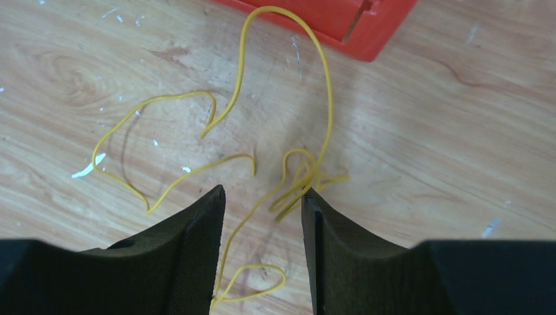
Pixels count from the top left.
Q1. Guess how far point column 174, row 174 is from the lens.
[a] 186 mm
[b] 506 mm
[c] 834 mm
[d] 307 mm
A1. [a]

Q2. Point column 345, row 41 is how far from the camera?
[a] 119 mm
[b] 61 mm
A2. [a]

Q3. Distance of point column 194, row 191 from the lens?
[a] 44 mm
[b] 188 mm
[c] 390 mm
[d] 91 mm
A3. [b]

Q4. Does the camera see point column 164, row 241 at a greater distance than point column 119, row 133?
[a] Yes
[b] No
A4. [b]

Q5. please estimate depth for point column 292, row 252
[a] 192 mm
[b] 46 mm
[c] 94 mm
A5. [a]

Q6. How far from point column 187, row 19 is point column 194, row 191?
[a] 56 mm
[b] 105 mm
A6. [b]

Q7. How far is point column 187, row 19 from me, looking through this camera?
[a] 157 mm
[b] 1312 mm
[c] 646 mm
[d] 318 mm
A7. [a]

